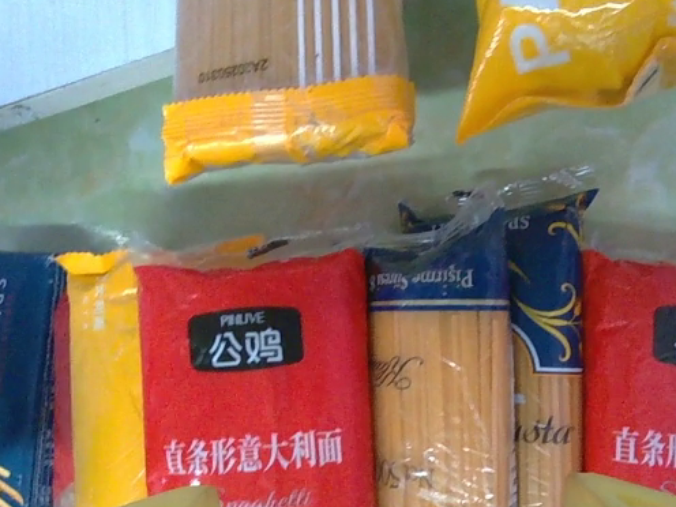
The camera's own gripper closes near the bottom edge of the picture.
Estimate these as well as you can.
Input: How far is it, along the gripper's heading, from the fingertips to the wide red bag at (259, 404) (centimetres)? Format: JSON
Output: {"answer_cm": 8}
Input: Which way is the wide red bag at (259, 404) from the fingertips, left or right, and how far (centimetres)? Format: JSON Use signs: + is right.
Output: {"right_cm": -4}
